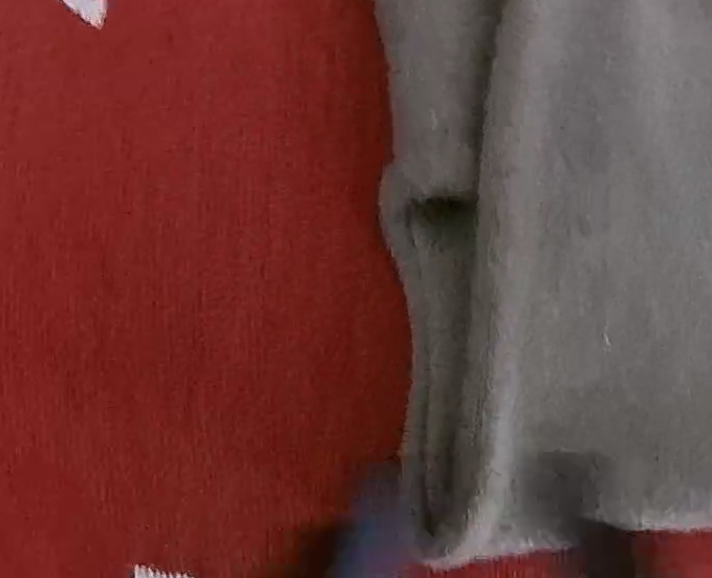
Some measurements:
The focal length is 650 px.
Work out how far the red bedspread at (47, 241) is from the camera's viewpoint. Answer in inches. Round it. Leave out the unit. 6
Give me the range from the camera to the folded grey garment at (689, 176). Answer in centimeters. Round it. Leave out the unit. 16
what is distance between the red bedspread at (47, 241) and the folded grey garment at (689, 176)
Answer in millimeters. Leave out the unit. 168
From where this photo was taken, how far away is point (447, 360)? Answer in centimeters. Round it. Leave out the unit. 14
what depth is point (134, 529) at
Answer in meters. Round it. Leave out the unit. 0.13
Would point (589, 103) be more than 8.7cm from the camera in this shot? Yes
